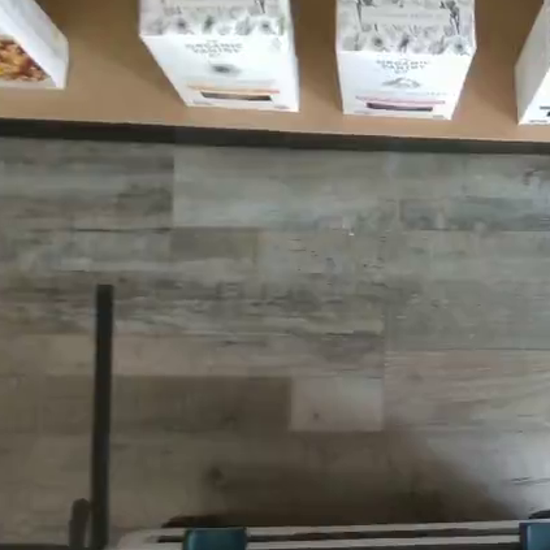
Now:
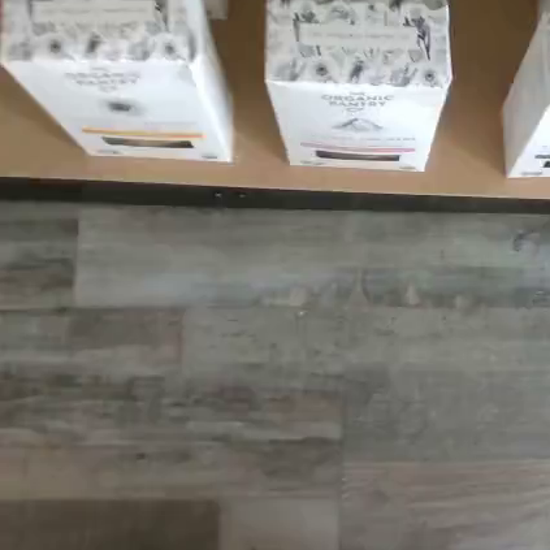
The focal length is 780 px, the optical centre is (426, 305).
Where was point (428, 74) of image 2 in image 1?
[458, 45]
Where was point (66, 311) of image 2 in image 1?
[167, 230]
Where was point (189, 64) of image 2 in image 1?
[279, 37]
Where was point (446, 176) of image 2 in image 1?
[469, 123]
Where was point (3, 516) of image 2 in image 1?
[123, 388]
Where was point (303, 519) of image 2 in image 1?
[355, 394]
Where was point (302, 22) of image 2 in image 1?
[363, 5]
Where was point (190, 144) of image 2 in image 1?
[269, 98]
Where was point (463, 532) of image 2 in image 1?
[479, 406]
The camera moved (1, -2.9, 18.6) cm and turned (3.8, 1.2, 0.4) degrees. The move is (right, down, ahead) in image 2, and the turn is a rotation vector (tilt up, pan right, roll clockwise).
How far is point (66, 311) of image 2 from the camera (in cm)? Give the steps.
Same point in image 1: (167, 230)
Lens distortion: small
Without the rotation = (167, 230) rotated by (-3.8, -1.2, -0.4) degrees = (149, 283)
Parallax in x = 149 - 66 = 83 px
Pixels from centre = 149 - 426 = -277 px
Depth = (focal length * move right - pixels from centre * move ahead) / parallax = (780 * 1 - (-277) * 18.6) / 83 = (780 - (-5152.2)) / 83 = 5932.2 / 83 = 71.5 cm
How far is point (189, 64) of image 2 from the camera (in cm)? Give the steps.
Same point in image 1: (279, 37)
Lens distortion: small
Without the rotation = (279, 37) rotated by (-3.8, -1.2, -0.4) degrees = (263, 94)
Parallax in x = 263 - 189 = 74 px
Pixels from centre = 263 - 426 = -163 px
Depth = (focal length * move right - pixels from centre * move ahead) / parallax = (780 * 1 - (-163) * 18.6) / 74 = (780 - (-3031.8)) / 74 = 3811.8 / 74 = 51.5 cm
